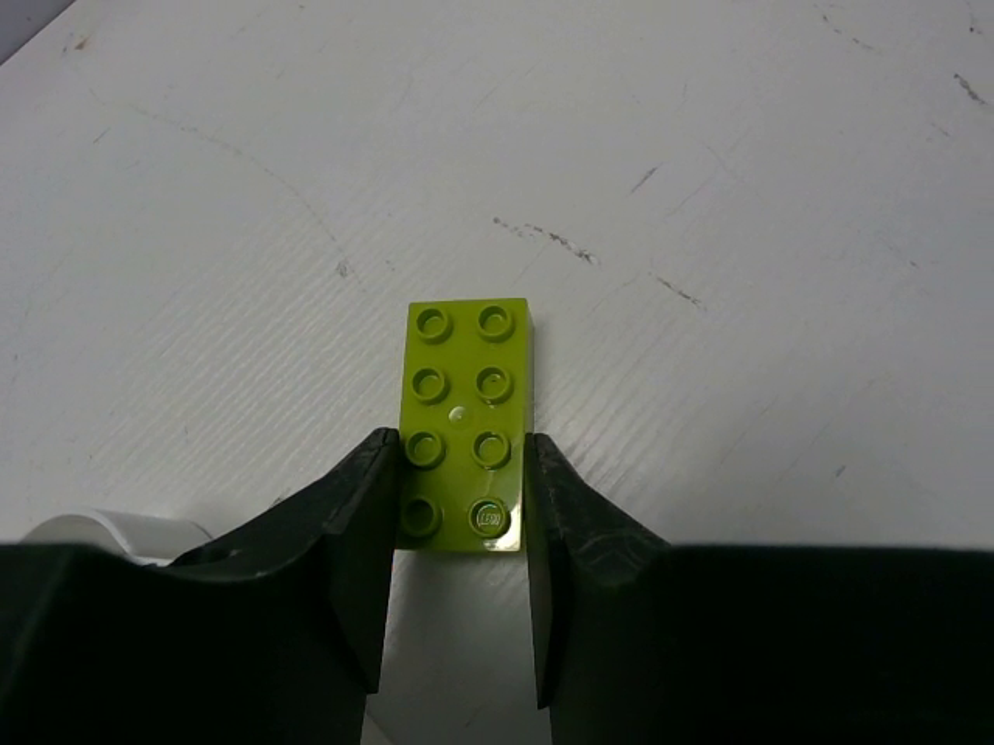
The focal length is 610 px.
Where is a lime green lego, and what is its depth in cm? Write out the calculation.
Location: (468, 360)
Edges: (464, 550), (467, 301)
Span in the image = sqrt((467 - 464)^2 + (550 - 301)^2) = 249 px
Physical span ≈ 6.2 cm
Depth = focal length * physical span / span in the image = 610 * 6.2 / 249 = 15.2 cm
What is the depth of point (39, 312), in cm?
20.0
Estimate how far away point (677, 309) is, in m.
0.17
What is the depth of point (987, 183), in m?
0.17
